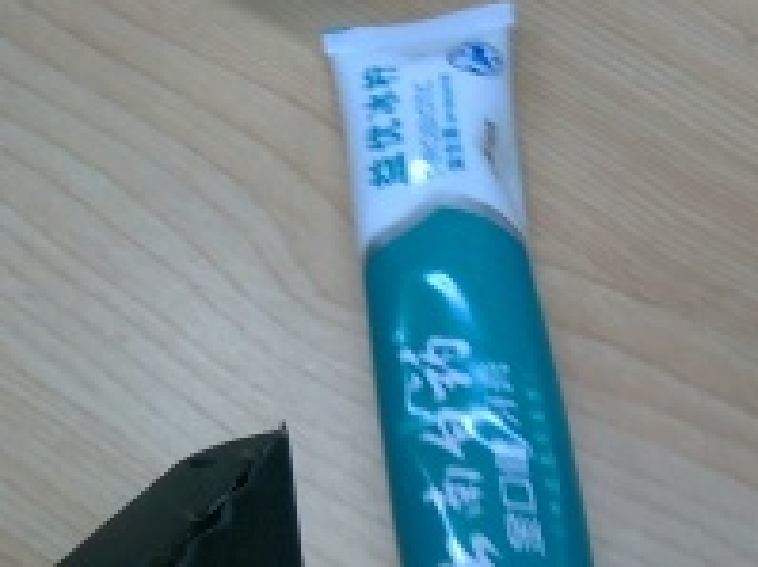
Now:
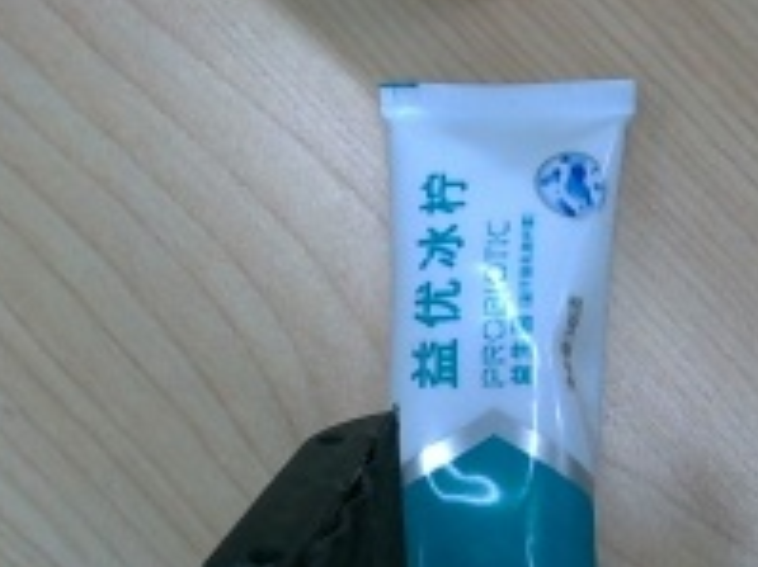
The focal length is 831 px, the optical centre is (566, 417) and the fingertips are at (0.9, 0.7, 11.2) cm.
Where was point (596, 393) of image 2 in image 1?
[519, 196]
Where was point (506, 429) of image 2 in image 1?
[450, 201]
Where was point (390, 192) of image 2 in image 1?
[336, 99]
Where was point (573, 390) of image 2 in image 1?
[499, 179]
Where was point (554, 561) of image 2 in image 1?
[502, 283]
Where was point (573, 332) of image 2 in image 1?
[492, 146]
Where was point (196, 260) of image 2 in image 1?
[186, 171]
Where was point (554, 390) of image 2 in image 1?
[484, 175]
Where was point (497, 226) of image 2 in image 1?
[422, 84]
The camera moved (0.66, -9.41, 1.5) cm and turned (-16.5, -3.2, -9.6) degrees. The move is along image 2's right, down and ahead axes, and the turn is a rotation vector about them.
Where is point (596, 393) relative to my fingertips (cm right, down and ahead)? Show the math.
Same point in image 1: (519, 196)
Lens distortion: small
Without the rotation = (519, 196) rotated by (16.5, 3.2, 9.6) degrees = (627, -90)
Disparity in y = -90 - 393 = -483 px
Pixels from centre = -90 - 417 = -507 px
Depth = (focal length * move down - pixels from centre * move ahead) / disparity = (831 * (-9.41) - (-507) * 1.5) / (-483) = (-7819.71 - (-760.5)) / (-483) = -7059.21 / (-483) = 14.6 cm
Right of the camera = (x - centre x) * depth / focal length = (596 - 566) * 14.6 / 831 = 0.5 cm
Down from the camera = (y - centre y) * depth / focal length = (393 - 417) * 14.6 / 831 = -0.4 cm
From the fingertips = (right, down, depth) - fingertips = (0.5, -0.4, 14.6) - (0.9, 0.7, 11.2) = (-0.4, -1.1, 3.4) cm
Is that point where the fingertips would close? no
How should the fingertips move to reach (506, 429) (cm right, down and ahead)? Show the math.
Same point in image 1: (450, 201)
Lens distortion: small
Without the rotation = (450, 201) rotated by (16.5, 3.2, 9.6) degrees = (549, -96)
Disparity in y = -96 - 429 = -525 px
Pixels from centre = -96 - 417 = -513 px
Depth = (focal length * move down - pixels from centre * move ahead) / disparity = (831 * (-9.41) - (-513) * 1.5) / (-525) = (-7819.71 - (-769.5)) / (-525) = -7050.21 / (-525) = 13.4 cm
Right of the camera = (x - centre x) * depth / focal length = (506 - 566) * 13.4 / 831 = -1.0 cm
Down from the camera = (y - centre y) * depth / focal length = (429 - 417) * 13.4 / 831 = 0.2 cm
From the fingertips = (right, down, depth) - fingertips = (-1.0, 0.2, 13.4) - (0.9, 0.7, 11.2) = (-1.9, -0.5, 2.2) cm
Is that point where the fingertips would close? no
